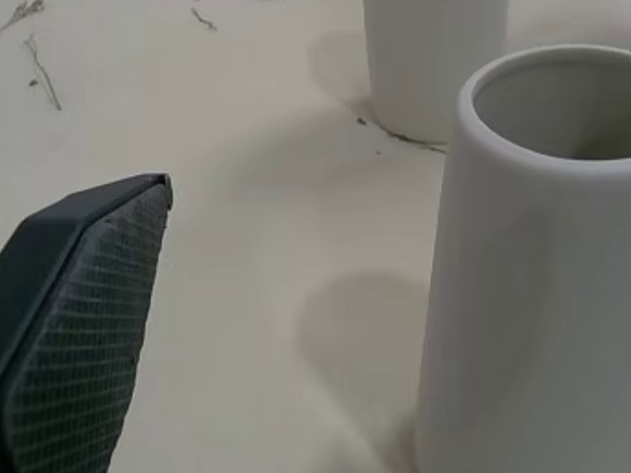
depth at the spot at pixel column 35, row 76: 459 mm
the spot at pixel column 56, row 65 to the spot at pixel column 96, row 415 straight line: 434 mm
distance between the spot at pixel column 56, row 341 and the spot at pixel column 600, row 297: 107 mm
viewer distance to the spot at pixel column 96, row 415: 79 mm
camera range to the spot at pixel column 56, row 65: 468 mm
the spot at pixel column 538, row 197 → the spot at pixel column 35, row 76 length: 403 mm
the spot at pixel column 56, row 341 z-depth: 69 mm
